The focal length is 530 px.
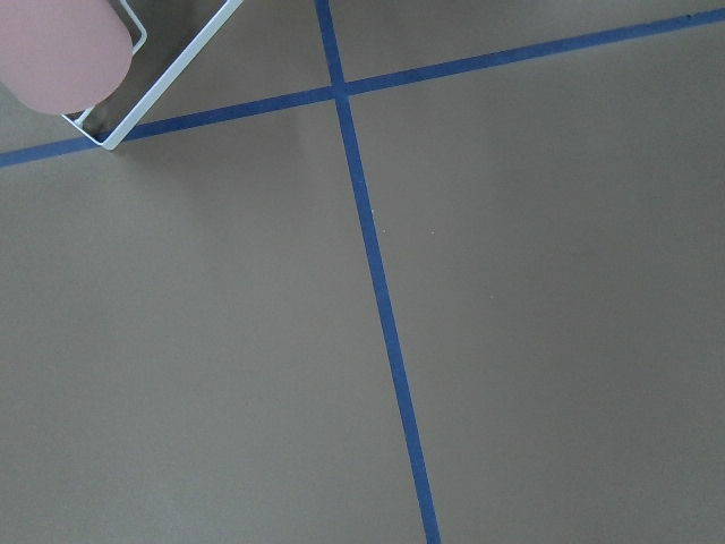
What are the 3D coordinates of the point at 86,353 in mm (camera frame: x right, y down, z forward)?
(-197, 55, 374)

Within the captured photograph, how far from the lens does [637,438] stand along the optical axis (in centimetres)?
37.9

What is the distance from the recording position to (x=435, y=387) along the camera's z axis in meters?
0.378

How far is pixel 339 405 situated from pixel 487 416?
0.107m

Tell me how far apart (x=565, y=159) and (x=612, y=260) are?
81 mm

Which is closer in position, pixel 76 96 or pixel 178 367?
pixel 76 96

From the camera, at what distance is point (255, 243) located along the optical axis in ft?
1.245

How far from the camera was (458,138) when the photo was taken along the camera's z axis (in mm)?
384

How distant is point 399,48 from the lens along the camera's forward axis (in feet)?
1.264

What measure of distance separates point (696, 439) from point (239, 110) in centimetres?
40.7

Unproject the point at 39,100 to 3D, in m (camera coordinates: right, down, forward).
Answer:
(-0.188, -0.101, 0.304)

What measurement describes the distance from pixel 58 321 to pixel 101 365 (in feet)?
0.145

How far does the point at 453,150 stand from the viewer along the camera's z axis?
38.4 centimetres

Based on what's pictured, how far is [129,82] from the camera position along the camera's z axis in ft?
1.235

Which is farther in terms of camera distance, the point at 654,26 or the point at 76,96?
the point at 654,26

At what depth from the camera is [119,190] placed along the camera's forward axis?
37.9cm

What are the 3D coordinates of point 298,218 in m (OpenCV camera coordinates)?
(-0.047, -0.041, 0.380)

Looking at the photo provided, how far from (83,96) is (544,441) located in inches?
14.83

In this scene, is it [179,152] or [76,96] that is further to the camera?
[179,152]

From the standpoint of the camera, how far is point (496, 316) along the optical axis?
38.1 centimetres

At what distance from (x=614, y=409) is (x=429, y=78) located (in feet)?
0.901
